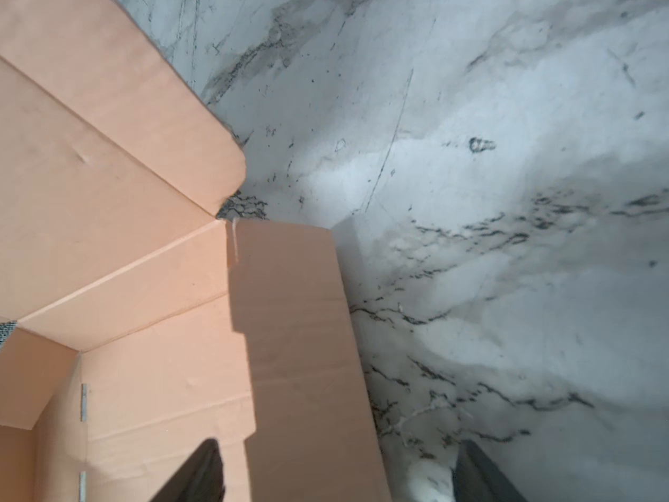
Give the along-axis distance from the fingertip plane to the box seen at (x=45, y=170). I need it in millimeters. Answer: 41mm.
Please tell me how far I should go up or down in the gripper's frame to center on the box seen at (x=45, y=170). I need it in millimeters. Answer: 63mm up.
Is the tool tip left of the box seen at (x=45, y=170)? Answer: No.
